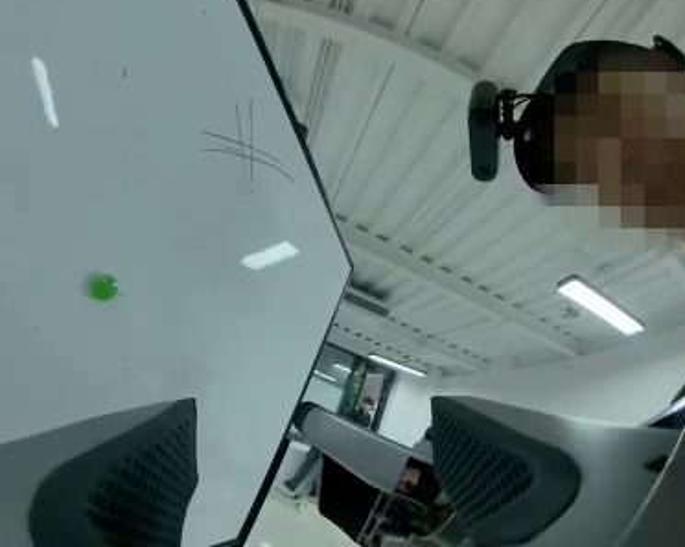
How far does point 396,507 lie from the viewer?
0.176 meters

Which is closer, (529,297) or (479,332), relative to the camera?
(529,297)

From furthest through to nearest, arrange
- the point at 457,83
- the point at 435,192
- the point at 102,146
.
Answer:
the point at 435,192, the point at 457,83, the point at 102,146

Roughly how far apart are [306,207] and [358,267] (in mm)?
2710

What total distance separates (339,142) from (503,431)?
2176 millimetres

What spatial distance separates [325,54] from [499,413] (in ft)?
6.256

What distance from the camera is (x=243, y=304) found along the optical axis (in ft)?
1.609

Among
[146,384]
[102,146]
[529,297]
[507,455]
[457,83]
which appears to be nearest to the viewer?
[507,455]

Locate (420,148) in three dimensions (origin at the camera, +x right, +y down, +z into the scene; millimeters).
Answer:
(549, -863, 1797)

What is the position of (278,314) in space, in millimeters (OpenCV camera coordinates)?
(-141, 91, 602)

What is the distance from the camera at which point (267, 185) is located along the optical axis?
1.631 feet

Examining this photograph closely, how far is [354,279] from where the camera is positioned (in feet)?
11.873

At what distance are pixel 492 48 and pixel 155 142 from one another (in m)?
1.635

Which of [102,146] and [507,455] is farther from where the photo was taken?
[102,146]

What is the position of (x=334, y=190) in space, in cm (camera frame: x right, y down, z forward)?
(-7.1, -75.4, 245.3)

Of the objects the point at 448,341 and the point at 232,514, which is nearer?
the point at 232,514

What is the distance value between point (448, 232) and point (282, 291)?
215.5cm

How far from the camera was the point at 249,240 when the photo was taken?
0.479m

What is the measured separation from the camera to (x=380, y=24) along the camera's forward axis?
1172mm

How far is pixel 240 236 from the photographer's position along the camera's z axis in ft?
1.489

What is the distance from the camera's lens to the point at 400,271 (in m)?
2.897

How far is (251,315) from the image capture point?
0.517m

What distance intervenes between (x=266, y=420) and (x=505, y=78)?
6.123 feet
